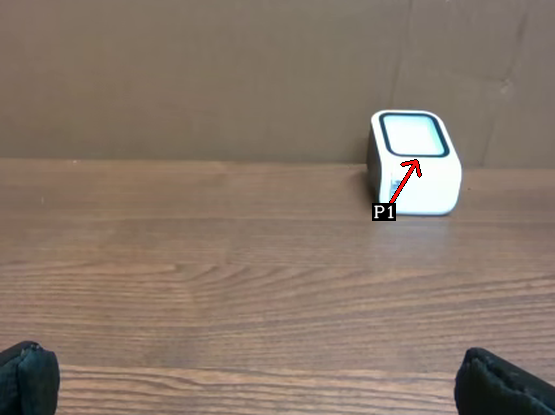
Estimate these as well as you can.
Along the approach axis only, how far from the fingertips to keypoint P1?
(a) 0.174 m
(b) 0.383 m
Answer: b
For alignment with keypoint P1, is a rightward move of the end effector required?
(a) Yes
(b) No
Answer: a
